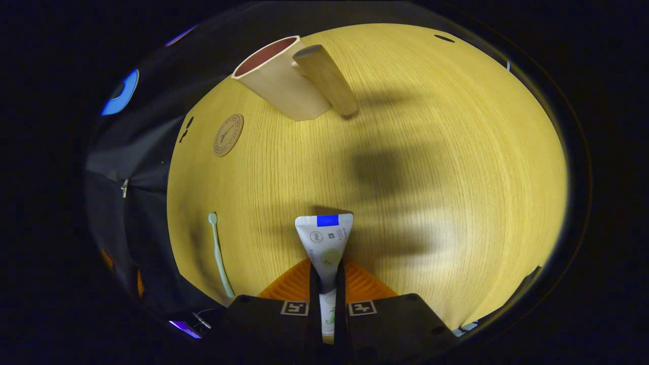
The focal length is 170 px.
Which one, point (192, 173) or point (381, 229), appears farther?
point (192, 173)

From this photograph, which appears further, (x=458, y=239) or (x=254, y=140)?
(x=254, y=140)

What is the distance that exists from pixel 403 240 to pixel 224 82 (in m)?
0.658

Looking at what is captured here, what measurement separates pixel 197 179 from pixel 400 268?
1.308 feet

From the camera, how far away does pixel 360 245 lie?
0.130m

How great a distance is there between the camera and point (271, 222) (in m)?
0.171

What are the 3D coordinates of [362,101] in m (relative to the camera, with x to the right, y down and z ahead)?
(0.041, -0.107, 0.153)

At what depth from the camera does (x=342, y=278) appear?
0.304 ft

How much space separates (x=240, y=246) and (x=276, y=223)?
0.263 ft

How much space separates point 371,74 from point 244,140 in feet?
0.695

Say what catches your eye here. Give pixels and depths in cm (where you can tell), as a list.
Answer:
- cup [281, 81]: 10.5 cm
- toothpaste [325, 243]
- toothbrush [218, 256]: 20.1 cm
- round coaster [228, 134]: 24.4 cm

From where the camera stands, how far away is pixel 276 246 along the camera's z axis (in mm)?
163

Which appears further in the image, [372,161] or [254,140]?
[254,140]

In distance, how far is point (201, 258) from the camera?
241mm

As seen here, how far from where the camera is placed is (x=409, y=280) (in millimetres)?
106

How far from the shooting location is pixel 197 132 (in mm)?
350

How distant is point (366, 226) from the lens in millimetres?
131

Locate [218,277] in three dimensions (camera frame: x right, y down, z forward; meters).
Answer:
(-0.198, 0.192, 0.208)
